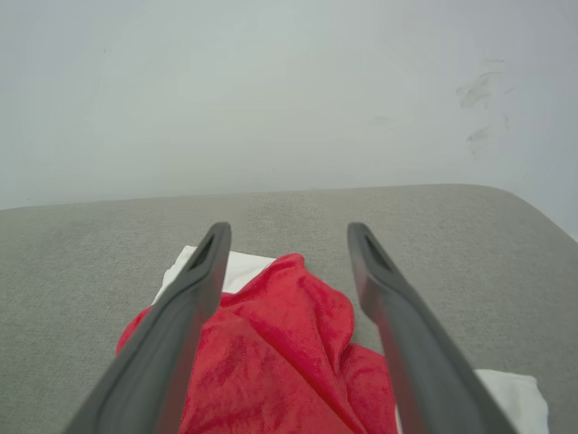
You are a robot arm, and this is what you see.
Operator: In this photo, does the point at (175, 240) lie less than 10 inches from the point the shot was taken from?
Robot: No.
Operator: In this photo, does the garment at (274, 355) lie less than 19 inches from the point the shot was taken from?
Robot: Yes.
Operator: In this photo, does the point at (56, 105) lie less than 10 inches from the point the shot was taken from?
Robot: No.
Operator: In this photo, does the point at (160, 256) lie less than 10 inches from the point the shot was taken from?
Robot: No.
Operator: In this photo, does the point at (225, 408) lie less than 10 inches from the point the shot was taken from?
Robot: Yes.
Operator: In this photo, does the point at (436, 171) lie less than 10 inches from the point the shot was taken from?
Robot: No.
